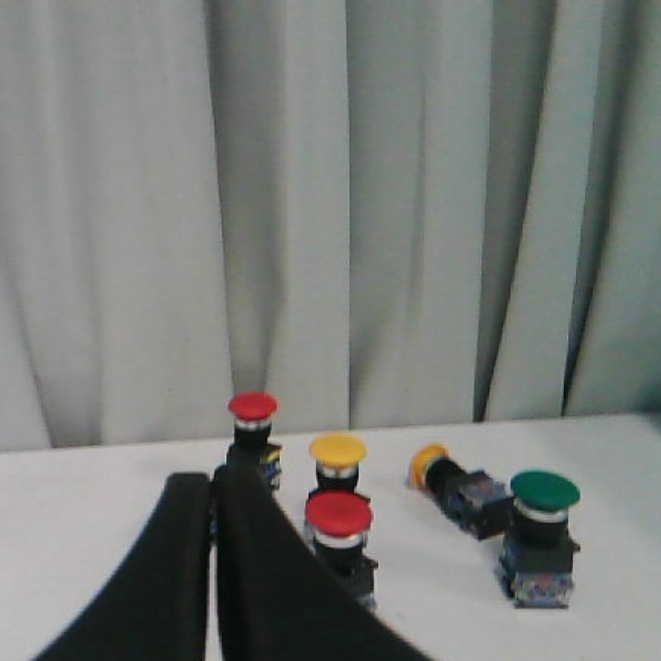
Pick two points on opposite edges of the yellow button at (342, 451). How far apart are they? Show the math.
Real span ≈ 3.5 cm
Opposite edges: (310, 451), (365, 451)
Span in pixels = 365 - 310 = 55 px
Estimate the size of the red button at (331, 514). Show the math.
Real span ≈ 3.6 cm
Opposite edges: (306, 514), (371, 514)
Span in pixels = 371 - 306 = 65 px
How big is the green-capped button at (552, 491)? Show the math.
Real span ≈ 3.6 cm
Opposite edges: (512, 491), (578, 491)
Span in pixels = 578 - 512 = 66 px
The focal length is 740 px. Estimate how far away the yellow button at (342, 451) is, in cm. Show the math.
Depth = focal length * real span / span in pixels = 740 * 3.5 / 55 = 47.1 cm
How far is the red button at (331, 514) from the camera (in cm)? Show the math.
Depth = focal length * real span / span in pixels = 740 * 3.6 / 65 = 41.0 cm
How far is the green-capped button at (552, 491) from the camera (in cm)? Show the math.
Depth = focal length * real span / span in pixels = 740 * 3.6 / 66 = 40.4 cm
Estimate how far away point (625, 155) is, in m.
0.62
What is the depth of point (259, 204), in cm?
62.0
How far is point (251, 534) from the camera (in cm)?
9.3
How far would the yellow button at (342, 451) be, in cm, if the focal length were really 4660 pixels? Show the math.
Depth = focal length * real span / span in pixels = 4660 * 3.5 / 55 = 296.5 cm
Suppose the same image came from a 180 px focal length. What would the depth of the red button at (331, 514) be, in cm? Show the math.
Depth = focal length * real span / span in pixels = 180 * 3.6 / 65 = 10.0 cm
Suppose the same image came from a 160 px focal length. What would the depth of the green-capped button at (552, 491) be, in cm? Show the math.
Depth = focal length * real span / span in pixels = 160 * 3.6 / 66 = 8.7 cm
